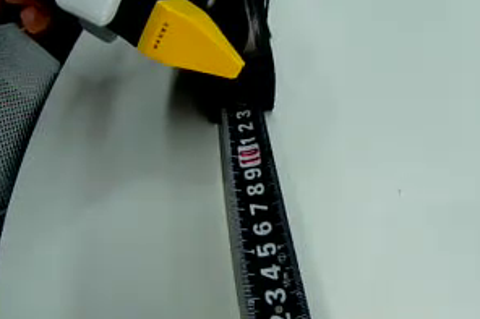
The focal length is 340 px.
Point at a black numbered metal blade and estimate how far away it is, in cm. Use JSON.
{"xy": [273, 298], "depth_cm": 12.4}
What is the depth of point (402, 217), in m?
0.15
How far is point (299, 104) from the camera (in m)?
0.20
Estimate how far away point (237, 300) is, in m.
0.14
